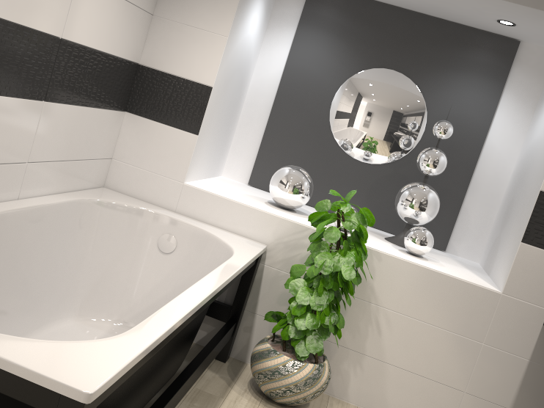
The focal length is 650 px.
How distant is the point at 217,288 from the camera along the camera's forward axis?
250 centimetres

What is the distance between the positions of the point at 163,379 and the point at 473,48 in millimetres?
2757

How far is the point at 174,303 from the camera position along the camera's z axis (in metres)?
2.17

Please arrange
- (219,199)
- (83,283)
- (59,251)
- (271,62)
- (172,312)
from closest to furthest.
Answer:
(172,312) → (59,251) → (83,283) → (219,199) → (271,62)

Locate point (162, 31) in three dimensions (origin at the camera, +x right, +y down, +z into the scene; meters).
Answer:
(-0.61, -0.96, 3.57)

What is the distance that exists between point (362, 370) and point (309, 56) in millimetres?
2011

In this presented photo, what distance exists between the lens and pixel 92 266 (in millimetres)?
3400

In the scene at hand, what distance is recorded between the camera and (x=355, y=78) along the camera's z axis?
4.21 m

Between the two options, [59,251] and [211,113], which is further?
[211,113]

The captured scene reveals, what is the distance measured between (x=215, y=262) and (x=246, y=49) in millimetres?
1417

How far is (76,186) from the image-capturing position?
336cm

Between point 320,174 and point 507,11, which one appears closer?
point 507,11

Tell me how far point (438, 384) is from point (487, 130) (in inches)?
63.4

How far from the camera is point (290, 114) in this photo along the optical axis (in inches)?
170

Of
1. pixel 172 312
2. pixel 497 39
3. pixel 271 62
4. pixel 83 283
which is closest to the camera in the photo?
pixel 172 312

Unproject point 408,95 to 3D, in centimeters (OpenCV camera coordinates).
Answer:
(86, -69, 415)

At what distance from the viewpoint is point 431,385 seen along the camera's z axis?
137 inches

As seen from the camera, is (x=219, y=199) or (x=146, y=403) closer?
(x=146, y=403)

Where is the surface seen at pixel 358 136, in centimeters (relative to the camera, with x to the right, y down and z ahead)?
(56, -43, 421)

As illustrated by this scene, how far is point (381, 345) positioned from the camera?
3.52m

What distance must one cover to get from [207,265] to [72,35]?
51.9 inches

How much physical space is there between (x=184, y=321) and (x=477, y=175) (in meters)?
2.66

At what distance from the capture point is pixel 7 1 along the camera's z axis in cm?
230
